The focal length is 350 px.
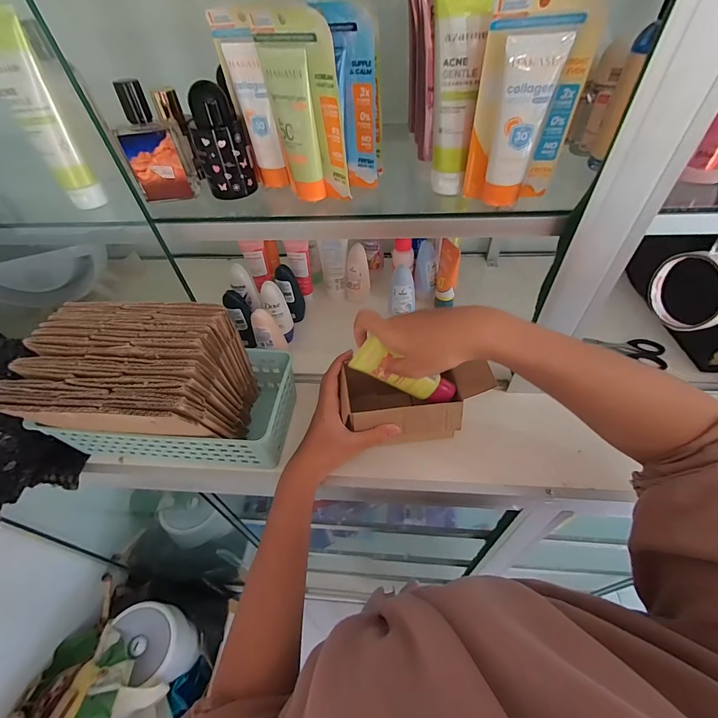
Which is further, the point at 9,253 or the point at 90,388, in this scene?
the point at 9,253

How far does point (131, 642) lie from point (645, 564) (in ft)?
3.560

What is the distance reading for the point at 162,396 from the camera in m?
0.336

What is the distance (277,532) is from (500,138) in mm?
437

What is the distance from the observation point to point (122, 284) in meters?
0.744

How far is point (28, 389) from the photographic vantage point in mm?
352

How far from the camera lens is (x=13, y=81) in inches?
12.58

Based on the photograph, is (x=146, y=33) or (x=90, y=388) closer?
(x=90, y=388)

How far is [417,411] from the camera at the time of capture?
1.361ft

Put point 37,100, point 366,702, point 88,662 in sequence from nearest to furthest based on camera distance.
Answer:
point 366,702
point 37,100
point 88,662

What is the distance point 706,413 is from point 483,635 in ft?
0.798

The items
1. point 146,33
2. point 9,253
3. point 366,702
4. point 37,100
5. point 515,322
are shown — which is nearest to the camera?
point 366,702

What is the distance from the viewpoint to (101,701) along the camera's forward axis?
72.7cm

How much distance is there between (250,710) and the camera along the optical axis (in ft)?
1.022

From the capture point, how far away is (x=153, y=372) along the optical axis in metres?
0.353

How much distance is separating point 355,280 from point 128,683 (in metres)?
0.976

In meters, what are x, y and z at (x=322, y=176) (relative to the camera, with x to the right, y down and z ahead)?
(-0.037, -0.184, 0.359)

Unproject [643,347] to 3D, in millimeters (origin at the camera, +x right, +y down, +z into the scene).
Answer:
(436, -18, 544)

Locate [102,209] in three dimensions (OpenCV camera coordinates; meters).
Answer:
(-0.294, -0.172, 0.407)

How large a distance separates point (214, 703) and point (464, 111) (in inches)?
22.00

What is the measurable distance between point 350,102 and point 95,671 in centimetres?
118.3

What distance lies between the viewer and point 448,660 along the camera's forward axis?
23.9 cm
